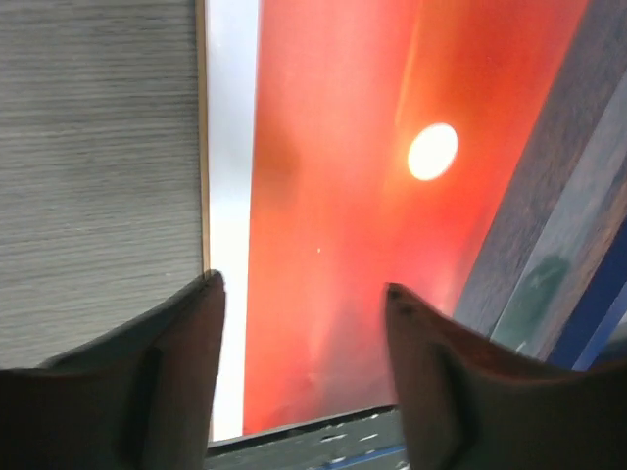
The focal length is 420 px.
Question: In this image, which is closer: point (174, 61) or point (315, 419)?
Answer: point (174, 61)

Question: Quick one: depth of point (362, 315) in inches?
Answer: 9.6 inches

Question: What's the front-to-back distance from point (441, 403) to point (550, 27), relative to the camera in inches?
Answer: 3.5 inches

